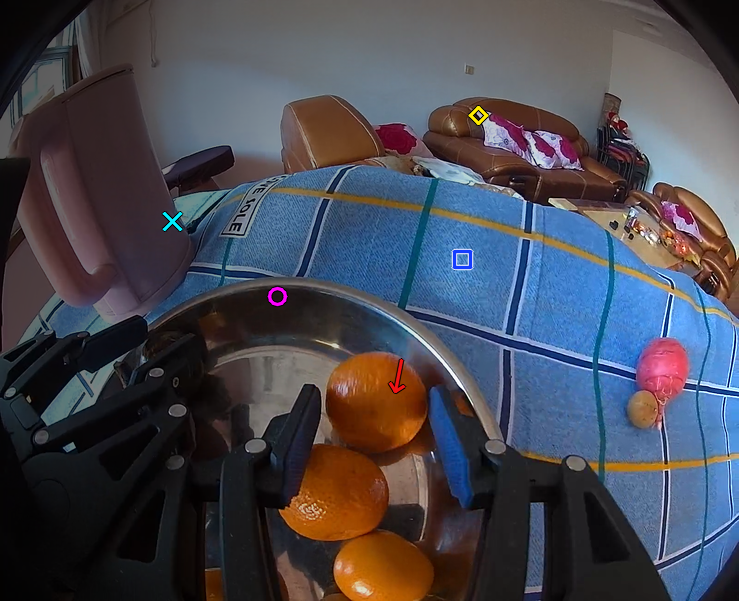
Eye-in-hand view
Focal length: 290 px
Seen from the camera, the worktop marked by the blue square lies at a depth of 188 millimetres.
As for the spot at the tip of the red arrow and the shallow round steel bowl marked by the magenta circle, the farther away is the shallow round steel bowl marked by the magenta circle.
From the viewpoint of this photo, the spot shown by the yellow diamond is 1723 millimetres away.
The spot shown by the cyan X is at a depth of 216 millimetres.
